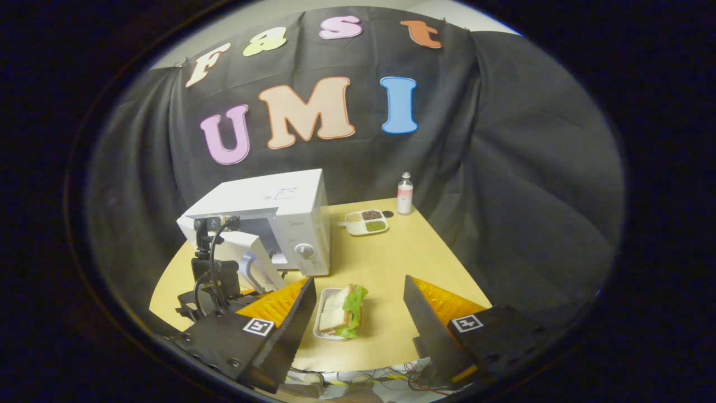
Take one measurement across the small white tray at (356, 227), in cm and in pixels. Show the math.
Actual size ≈ 18.5 cm
Edges: (339, 225), (386, 220)
Apparent size = sqrt((386 - 339)^2 + (225 - 220)^2) = 47 px
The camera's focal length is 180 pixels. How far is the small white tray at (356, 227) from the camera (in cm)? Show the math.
Distance from the camera = focal length * actual size / apparent size = 180 * 18.5 / 47 = 70.9 cm
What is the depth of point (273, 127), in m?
0.614
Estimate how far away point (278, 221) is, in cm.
36.2
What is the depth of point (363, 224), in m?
0.681
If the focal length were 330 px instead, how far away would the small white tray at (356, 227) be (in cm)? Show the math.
Distance from the camera = focal length * actual size / apparent size = 330 * 18.5 / 47 = 129.9 cm
